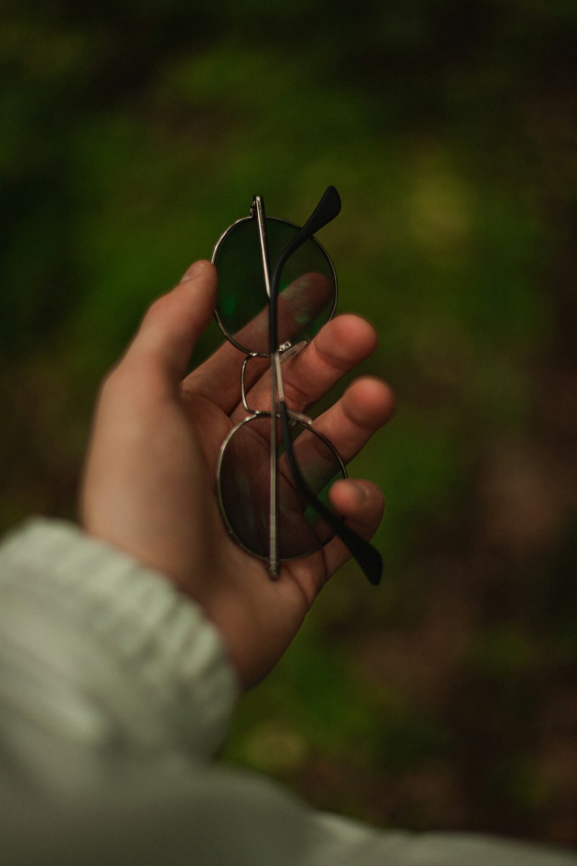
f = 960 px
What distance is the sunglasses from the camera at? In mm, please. About 343 mm
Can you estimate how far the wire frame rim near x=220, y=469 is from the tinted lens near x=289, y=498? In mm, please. About 29 mm
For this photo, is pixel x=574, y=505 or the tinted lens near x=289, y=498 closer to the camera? The tinted lens near x=289, y=498
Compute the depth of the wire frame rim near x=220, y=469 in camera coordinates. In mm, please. About 322 mm
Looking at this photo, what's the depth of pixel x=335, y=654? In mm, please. About 422 mm
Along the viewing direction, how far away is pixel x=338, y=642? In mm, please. About 425 mm
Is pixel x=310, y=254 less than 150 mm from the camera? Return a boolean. False
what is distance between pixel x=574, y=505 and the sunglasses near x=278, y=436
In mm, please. About 177 mm
